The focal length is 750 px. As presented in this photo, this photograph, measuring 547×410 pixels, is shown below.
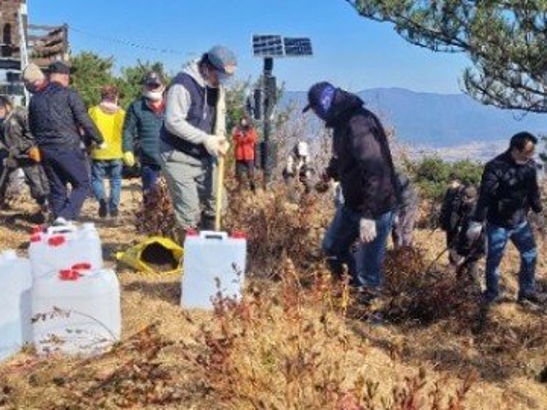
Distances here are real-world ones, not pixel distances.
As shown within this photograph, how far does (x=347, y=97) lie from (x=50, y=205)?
334cm

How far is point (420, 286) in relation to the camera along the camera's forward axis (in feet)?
18.6

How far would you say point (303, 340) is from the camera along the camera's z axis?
326 centimetres

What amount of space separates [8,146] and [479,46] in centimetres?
478

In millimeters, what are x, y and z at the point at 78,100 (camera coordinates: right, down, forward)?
(-1652, -886, 6551)

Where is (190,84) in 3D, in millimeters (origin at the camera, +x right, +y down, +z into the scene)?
(-574, -845, 5306)

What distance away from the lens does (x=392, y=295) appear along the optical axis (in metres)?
5.53

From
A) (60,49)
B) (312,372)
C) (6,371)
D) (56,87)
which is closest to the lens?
(312,372)

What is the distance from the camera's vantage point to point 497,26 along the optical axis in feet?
16.4

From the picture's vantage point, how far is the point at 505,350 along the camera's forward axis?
5.21 m

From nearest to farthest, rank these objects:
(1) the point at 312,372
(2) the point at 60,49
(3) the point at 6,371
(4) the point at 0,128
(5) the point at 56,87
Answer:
(1) the point at 312,372 → (3) the point at 6,371 → (5) the point at 56,87 → (4) the point at 0,128 → (2) the point at 60,49

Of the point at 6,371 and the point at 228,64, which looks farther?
the point at 228,64

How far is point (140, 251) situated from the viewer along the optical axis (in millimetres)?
5894

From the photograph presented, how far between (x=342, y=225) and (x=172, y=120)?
1401mm

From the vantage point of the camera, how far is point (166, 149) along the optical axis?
17.9 feet

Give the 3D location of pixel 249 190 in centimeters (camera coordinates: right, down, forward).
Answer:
(-27, -17, 888)

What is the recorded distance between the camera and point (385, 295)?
5454 mm

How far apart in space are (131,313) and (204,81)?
1.71 metres

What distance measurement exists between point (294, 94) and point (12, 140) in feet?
79.0

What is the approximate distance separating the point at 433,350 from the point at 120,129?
474cm

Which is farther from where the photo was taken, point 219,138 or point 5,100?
point 5,100

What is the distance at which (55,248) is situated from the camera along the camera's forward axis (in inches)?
182

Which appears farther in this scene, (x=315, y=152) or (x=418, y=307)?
(x=315, y=152)
